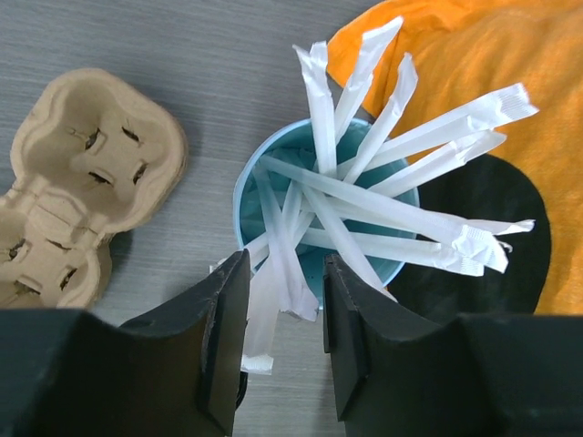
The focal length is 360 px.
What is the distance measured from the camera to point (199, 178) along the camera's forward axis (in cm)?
33.2

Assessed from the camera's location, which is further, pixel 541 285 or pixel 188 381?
pixel 541 285

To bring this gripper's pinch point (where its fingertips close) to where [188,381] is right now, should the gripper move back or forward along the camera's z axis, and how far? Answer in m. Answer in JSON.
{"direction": "back", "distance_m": 0.086}

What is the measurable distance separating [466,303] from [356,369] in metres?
0.170

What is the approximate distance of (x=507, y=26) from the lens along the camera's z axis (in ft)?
0.845

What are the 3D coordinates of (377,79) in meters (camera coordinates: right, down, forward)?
(0.082, -0.135, 0.345)

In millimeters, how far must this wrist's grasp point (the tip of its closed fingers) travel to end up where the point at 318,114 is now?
73

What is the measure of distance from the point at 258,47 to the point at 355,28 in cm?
9.2

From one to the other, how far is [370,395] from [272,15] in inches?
13.71

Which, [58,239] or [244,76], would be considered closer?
[58,239]

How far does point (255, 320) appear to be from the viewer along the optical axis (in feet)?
0.512

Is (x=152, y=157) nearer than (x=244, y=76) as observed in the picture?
Yes

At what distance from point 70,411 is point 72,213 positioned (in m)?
0.261

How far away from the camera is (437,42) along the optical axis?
0.985 ft

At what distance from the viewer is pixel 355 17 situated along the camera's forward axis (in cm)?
34.4

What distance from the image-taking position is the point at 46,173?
261 millimetres

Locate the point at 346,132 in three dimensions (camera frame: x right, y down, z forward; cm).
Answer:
(3.2, -5.1, 21.1)

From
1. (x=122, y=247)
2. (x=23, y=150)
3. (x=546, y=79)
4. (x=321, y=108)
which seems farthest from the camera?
(x=122, y=247)

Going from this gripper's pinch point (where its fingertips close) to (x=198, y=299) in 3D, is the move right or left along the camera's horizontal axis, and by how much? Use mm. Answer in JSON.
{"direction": "left", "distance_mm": 22}

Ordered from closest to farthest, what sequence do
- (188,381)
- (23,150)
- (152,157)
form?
(188,381), (23,150), (152,157)

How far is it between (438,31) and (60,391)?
370 millimetres

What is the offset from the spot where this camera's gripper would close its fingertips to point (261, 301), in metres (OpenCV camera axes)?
(-0.012, 0.021, 0.015)

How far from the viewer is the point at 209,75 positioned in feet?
1.068

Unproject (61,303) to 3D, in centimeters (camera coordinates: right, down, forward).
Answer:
(-17.4, 6.4, 26.5)

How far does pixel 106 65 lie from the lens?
12.22 inches

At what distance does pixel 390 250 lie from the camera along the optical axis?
0.203m

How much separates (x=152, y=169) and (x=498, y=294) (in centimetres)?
24.7
